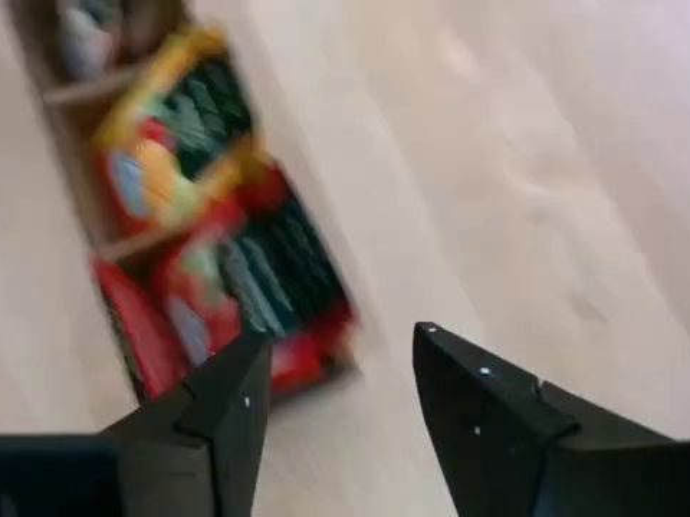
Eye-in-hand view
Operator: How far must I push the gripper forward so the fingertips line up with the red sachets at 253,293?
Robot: approximately 5.9 centimeters
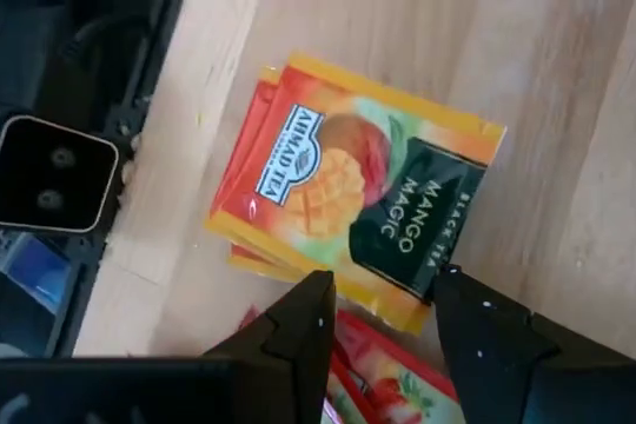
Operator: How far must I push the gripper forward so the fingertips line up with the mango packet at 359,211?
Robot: approximately 1.5 centimeters
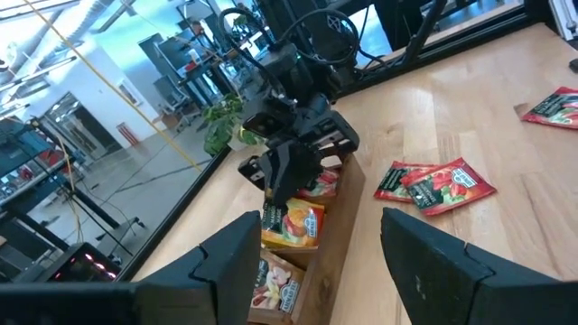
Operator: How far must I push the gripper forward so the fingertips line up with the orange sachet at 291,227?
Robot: approximately 19.5 centimeters
